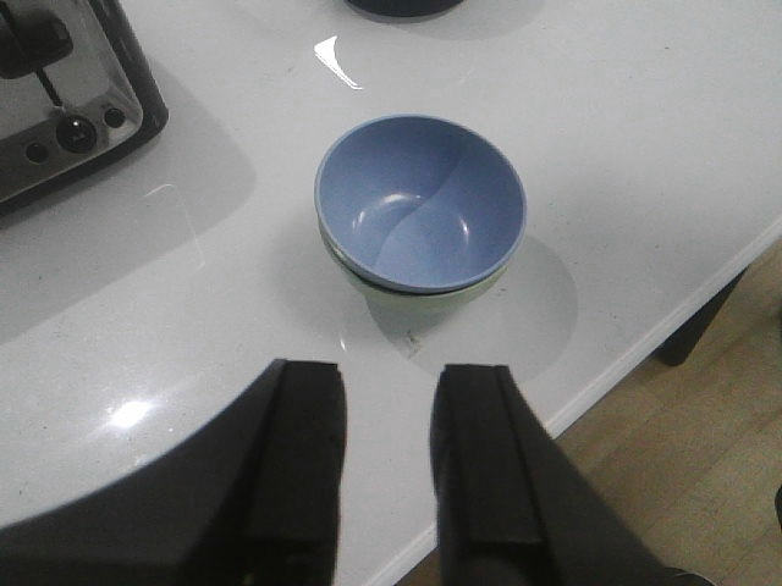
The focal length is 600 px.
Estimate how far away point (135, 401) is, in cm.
37.9
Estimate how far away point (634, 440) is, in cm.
113.3
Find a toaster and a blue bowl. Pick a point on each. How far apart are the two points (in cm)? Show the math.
Toaster: at (82, 104), depth ≈ 44.5 cm
Blue bowl: at (422, 204), depth ≈ 43.6 cm
Difference in the image plane ≈ 26.1 cm
Depth difference = 44.5 − 43.6 = 0.9 cm
Straight-line distance = √(difference in the image plane² + depth difference²) = √(26.1² + 0.9²) = 26.1 cm
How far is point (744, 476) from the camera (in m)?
1.089
